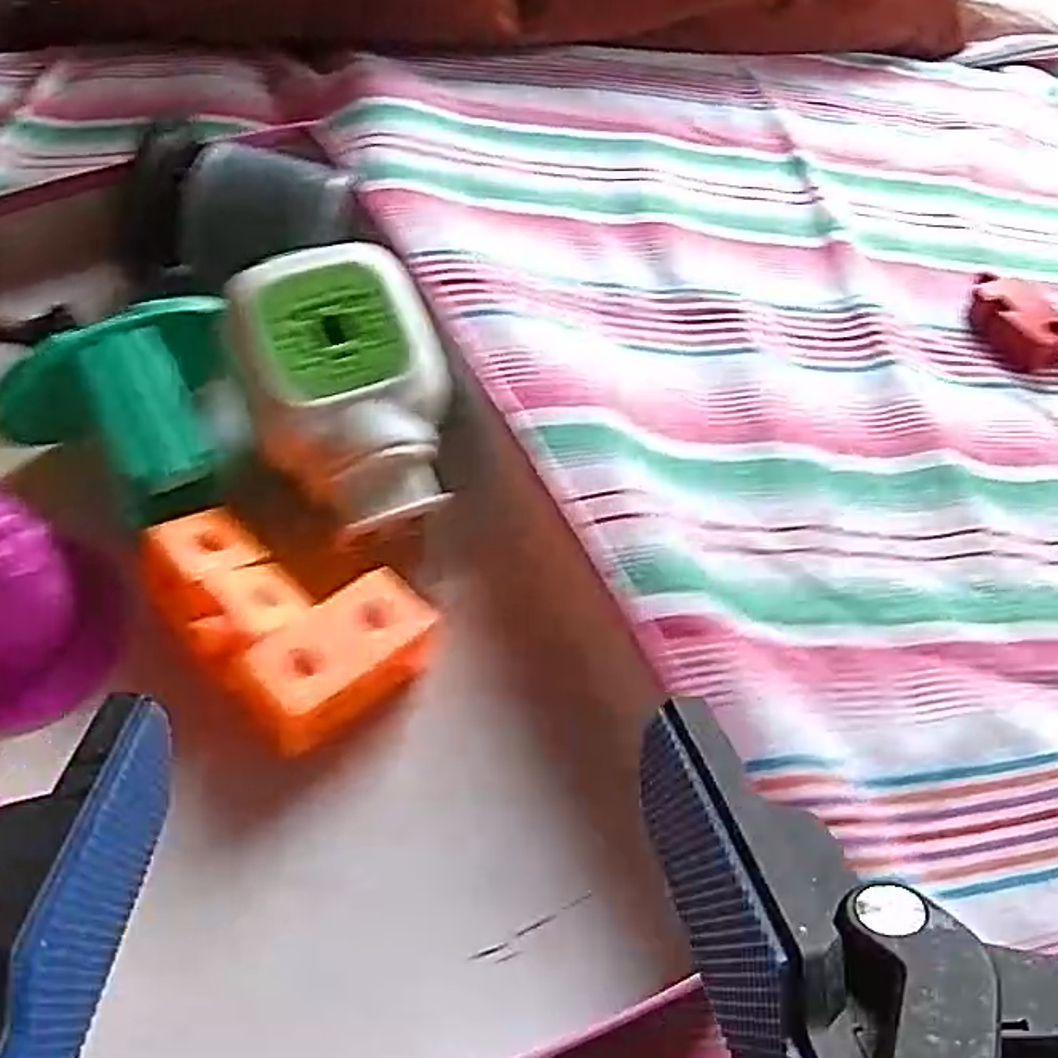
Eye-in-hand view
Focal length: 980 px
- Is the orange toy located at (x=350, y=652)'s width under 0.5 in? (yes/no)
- No.
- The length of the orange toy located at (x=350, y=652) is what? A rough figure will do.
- About 2 in.
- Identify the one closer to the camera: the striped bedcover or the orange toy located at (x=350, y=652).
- The orange toy.
